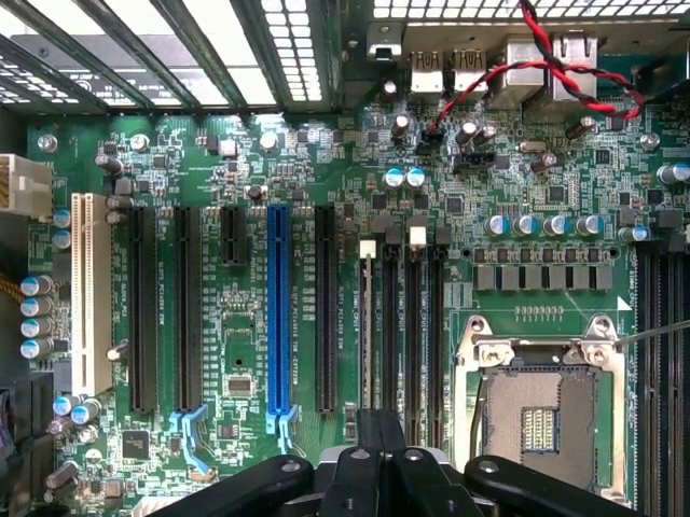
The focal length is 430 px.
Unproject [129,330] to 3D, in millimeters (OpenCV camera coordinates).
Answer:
(-93, 29, 182)

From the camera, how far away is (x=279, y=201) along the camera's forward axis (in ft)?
0.625

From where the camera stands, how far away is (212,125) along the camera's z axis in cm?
19.1

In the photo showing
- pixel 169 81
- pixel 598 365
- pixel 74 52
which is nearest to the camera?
pixel 74 52

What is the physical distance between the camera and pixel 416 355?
0.610 ft

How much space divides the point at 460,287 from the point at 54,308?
0.601ft

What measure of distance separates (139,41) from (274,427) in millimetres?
148

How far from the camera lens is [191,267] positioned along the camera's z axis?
0.187m

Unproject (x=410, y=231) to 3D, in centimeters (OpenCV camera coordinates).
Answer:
(2.7, -1.3, 17.4)

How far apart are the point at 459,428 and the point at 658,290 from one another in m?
0.107

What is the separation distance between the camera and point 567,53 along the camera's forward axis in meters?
0.159

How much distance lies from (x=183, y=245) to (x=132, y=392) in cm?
6.8

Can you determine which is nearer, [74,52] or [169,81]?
[74,52]

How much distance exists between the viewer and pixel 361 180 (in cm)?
19.0

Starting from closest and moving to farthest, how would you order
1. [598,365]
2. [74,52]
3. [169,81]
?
[74,52]
[169,81]
[598,365]

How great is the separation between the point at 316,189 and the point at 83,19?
0.331 ft

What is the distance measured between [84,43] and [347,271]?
0.410 ft

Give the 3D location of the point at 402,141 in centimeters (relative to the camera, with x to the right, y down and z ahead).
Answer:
(2.6, -5.5, 19.0)

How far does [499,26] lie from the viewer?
15.4 cm

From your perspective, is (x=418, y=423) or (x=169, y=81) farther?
(x=418, y=423)

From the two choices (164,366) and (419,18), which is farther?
(164,366)

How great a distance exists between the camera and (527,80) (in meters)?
0.161

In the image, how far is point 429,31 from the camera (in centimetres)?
15.8
